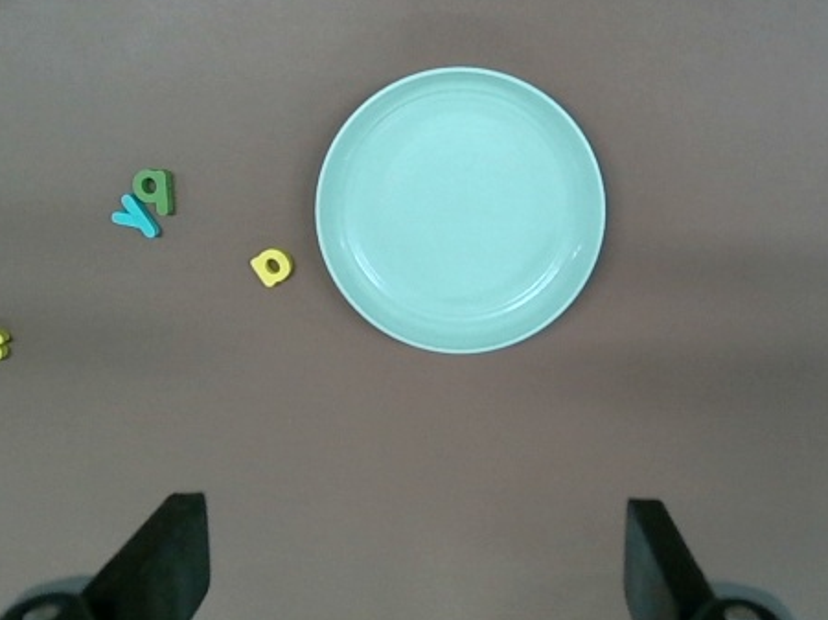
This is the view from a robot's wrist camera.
The green plate near (459, 206) is roughly 19.8 centimetres across.
